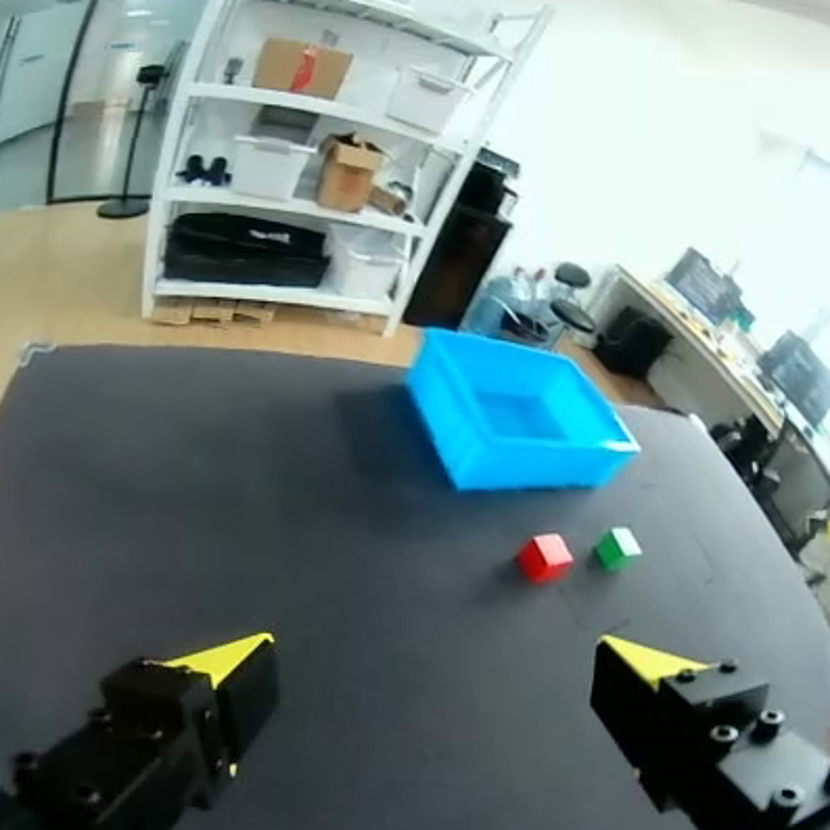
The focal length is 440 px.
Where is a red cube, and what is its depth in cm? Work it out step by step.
Location: (544, 559)
Edge pixels: (521, 569), (568, 546)
Size in the image = √((568 - 521)² + (569 - 546)²) = 52 px
Physical size ≈ 4.5 cm
Distance = focal length × physical size / size in the image = 440 × 4.5 / 52 = 38.1 cm
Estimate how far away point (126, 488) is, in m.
0.26
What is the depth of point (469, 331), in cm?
231.5
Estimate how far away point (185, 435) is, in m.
0.32
